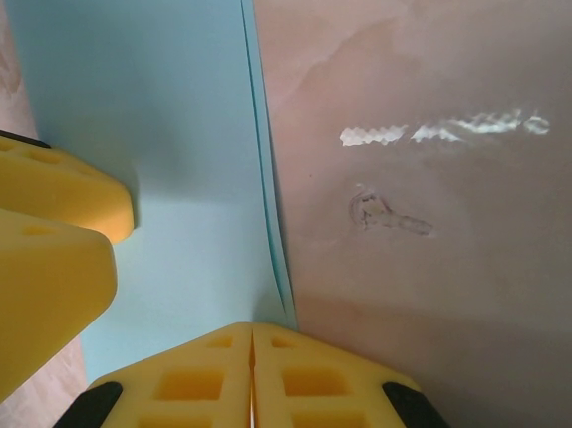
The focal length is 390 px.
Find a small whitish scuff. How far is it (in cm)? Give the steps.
Pixel: (448, 129)
Opposite edges: (340, 138), (547, 121)
Span in pixels = sqrt((547 - 340)**2 + (138 - 121)**2) = 208 px
Physical span ~ 3.0 cm
Depth = focal length * physical span / span in pixels = 390 * 3.0 / 208 = 5.6 cm
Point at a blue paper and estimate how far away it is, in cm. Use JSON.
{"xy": [137, 40], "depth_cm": 10.0}
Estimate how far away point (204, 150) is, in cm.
9.1
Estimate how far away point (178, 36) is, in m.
0.089
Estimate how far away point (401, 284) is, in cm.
6.7
